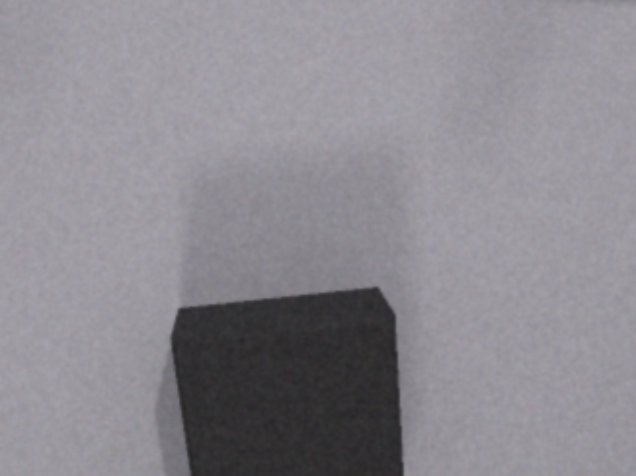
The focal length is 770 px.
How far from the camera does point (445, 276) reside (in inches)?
6.30

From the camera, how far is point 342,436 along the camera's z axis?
5.63 inches

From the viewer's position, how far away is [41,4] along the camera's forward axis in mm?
142

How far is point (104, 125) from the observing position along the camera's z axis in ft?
0.48

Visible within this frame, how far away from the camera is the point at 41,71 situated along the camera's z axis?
0.473ft

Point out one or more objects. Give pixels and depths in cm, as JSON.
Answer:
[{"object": "tray", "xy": [199, 116], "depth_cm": 14.9}, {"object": "block", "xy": [293, 434], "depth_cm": 14.2}]

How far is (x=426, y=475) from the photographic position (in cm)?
16.9
